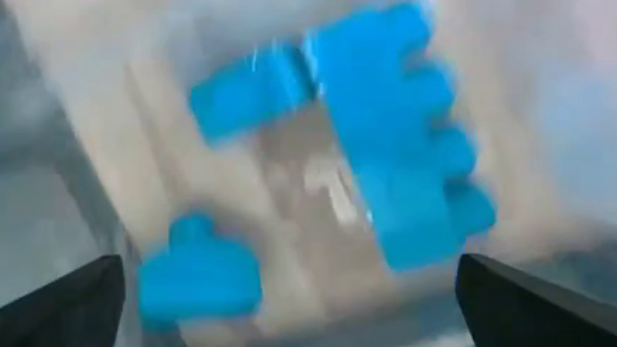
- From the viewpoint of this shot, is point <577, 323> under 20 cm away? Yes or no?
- yes
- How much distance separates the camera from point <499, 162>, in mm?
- 255 mm
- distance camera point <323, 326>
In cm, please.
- 28.2 cm
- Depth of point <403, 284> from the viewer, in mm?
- 272 mm
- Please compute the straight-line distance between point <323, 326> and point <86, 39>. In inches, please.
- 8.6 in
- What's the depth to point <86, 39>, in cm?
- 25.6 cm
